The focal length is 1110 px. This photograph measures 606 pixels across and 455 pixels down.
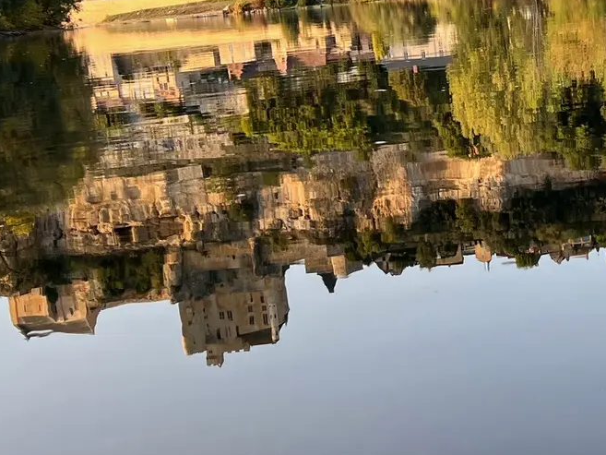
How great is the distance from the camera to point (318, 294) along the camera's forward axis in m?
5.66

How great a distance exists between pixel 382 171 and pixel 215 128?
4.16m

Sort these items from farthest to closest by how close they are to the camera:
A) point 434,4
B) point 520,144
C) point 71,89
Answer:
point 434,4 > point 71,89 > point 520,144

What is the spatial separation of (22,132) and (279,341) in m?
9.05

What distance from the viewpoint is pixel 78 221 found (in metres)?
7.70

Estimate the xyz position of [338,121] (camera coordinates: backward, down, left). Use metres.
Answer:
(-11.38, -1.08, -0.38)

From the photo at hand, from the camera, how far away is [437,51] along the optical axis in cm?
2003

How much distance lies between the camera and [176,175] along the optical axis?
9108 mm

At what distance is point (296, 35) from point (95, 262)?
1188 inches

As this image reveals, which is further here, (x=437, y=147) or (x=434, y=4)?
(x=434, y=4)

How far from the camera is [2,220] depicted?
8.02 meters

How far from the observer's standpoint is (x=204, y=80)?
19615 millimetres

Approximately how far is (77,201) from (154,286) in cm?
275

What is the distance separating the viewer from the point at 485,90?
1239cm

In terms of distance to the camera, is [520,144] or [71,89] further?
[71,89]

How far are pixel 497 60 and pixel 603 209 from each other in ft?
33.3

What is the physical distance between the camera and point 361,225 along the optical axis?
260 inches

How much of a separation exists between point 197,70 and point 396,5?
36.0 m

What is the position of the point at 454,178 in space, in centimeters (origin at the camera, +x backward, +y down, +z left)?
(-760, -34, -104)

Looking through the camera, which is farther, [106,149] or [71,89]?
[71,89]

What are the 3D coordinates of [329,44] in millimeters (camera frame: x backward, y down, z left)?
(-27334, -4471, -683)

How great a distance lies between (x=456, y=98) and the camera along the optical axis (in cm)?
1212

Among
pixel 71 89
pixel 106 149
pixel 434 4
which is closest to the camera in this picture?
pixel 106 149
